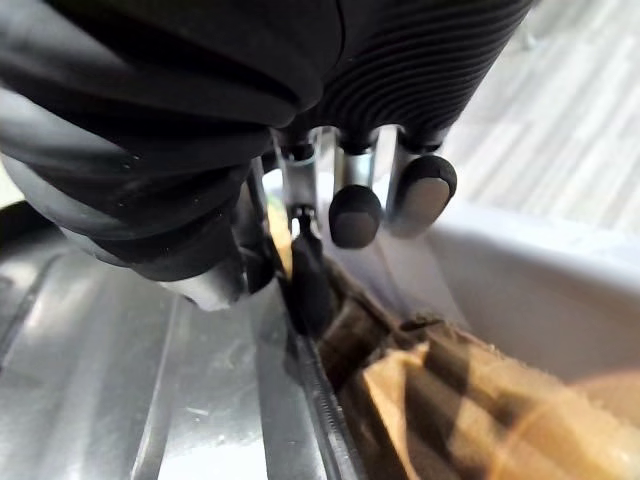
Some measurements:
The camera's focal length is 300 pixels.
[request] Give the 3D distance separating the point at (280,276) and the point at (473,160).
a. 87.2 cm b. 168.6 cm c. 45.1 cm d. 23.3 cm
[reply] a
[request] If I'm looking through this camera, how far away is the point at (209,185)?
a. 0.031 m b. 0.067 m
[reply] b
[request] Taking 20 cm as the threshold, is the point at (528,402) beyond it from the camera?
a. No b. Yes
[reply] a
